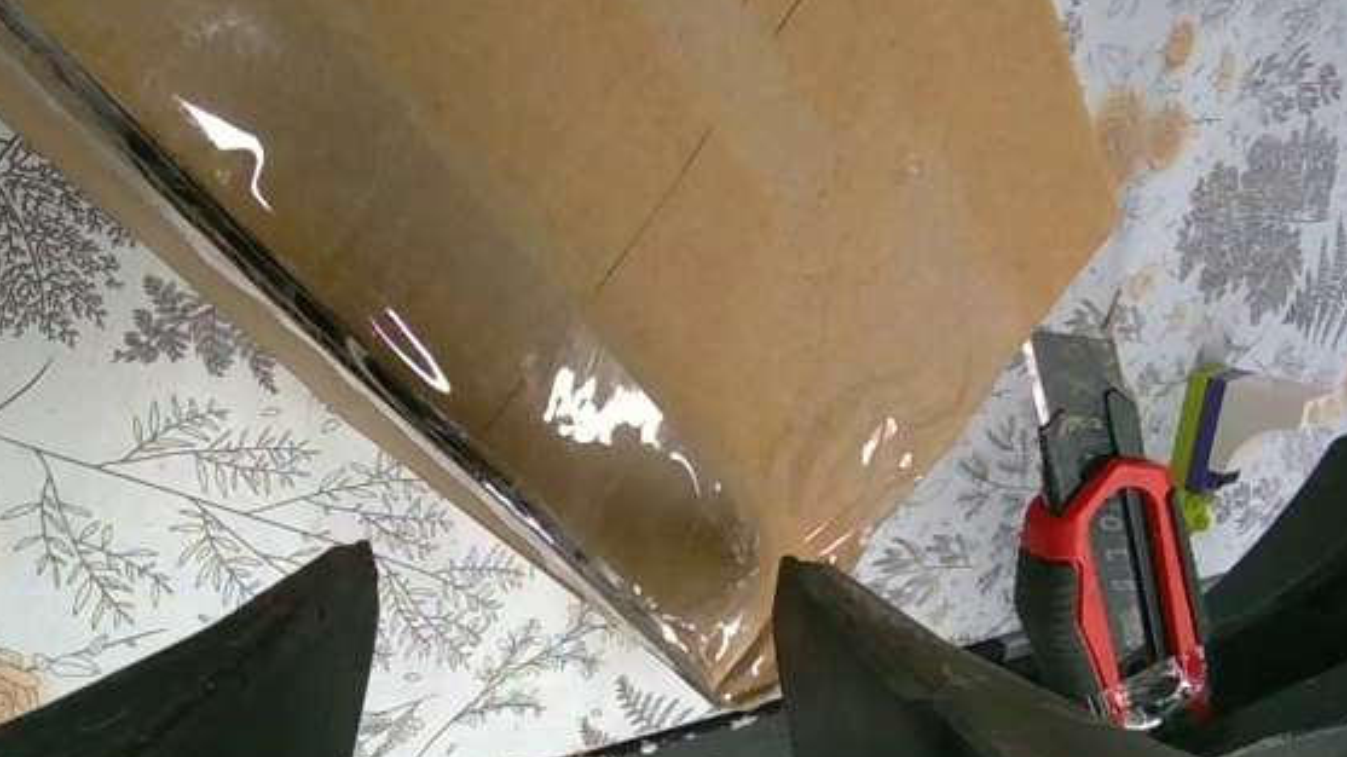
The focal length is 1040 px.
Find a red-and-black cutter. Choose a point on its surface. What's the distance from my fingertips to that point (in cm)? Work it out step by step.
Where the fingertips would meet: pixel (574, 582), depth ≈ 14.9 cm
Red-and-black cutter: pixel (1108, 598), depth ≈ 20.0 cm
Forward = object depth - fingertip depth = 20.0 - 14.9 = 5.1 cm
Right of the fingertips ≈ 10.2 cm
Down from the fingertips ≈ 1.0 cm
Straight-line distance = √(forward² + right² + down²) = √(5.1² + 10.2² + 1.0²) = 11.4 cm
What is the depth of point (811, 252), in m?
0.14
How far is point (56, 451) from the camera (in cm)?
24.7
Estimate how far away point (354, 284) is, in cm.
11.0
